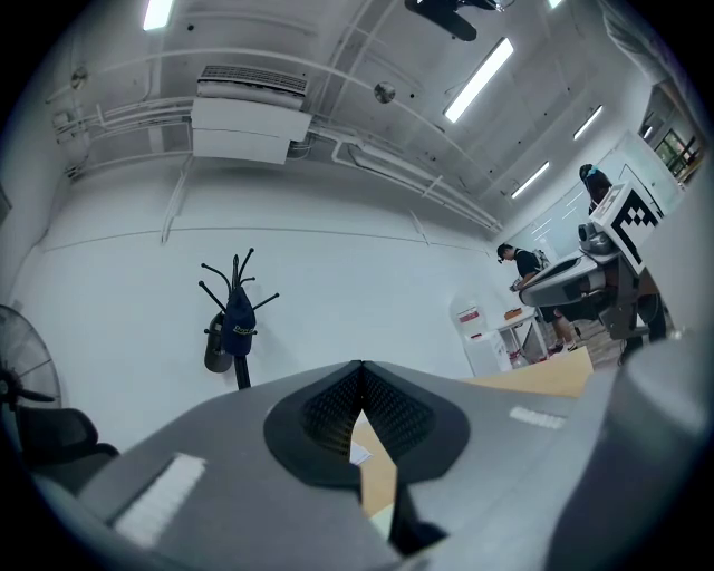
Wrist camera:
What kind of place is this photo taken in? It is an indoor room with white walls, exposed ceiling pipes and long ceiling lights.
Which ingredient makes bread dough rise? Yeast
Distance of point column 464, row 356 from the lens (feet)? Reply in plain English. Depth: 4.6 ft.
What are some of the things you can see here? There is a coat rack with things hanging on it, a fan, a dark chair, people, a black-and-white marker and gripper jaws.
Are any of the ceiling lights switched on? Yes, several of the ceiling lights are on.
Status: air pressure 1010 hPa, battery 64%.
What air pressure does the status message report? The reported air pressure is 1010 hPa.
